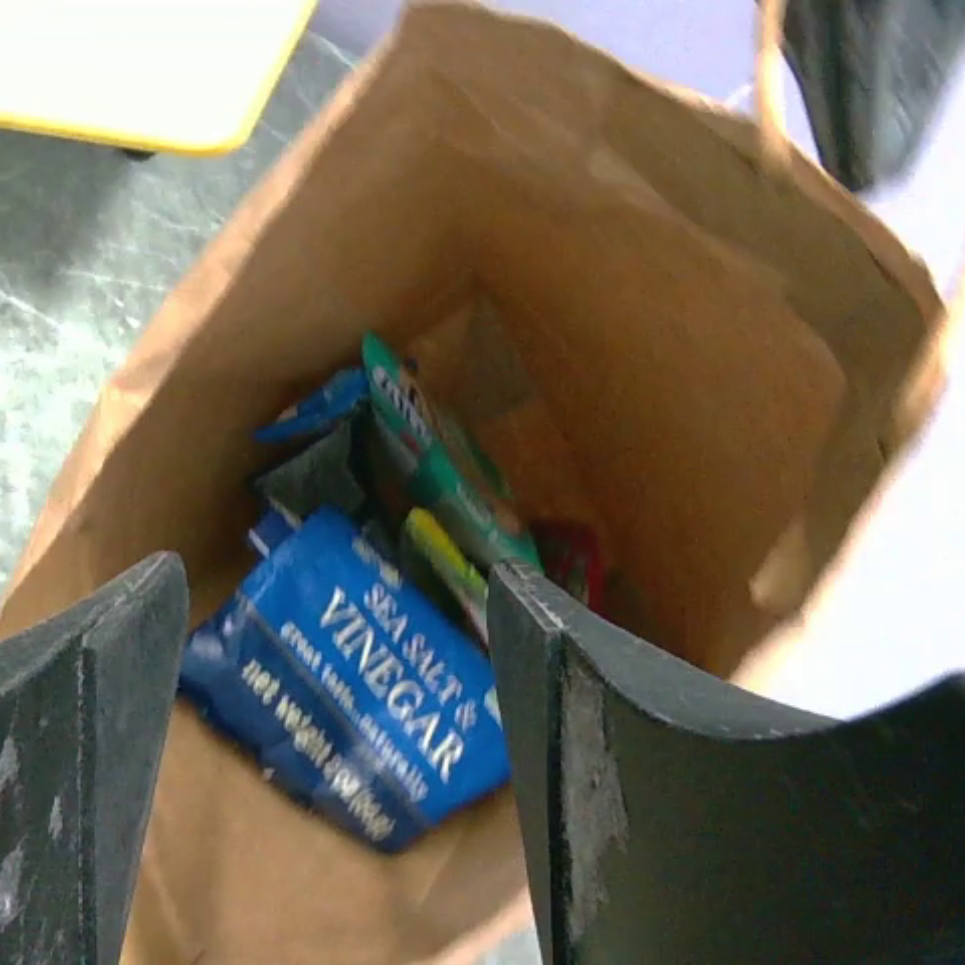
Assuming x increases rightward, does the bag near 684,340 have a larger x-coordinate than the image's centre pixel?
yes

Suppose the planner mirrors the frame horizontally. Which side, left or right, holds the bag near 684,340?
left

